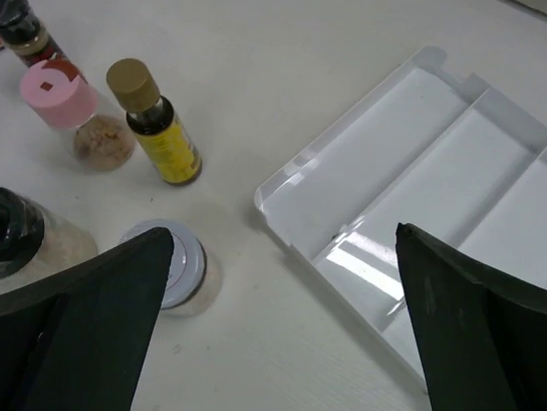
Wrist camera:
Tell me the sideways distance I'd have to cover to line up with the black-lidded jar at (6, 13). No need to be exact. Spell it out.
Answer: Left two hundred forty-one millimetres
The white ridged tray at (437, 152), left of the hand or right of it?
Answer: Right
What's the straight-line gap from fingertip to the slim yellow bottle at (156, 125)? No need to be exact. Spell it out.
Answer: One hundred eighty-eight millimetres
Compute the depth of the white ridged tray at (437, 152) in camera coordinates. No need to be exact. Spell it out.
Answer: Four hundred nine millimetres
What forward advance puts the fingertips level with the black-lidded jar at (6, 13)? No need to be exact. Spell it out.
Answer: Two hundred forty-four millimetres
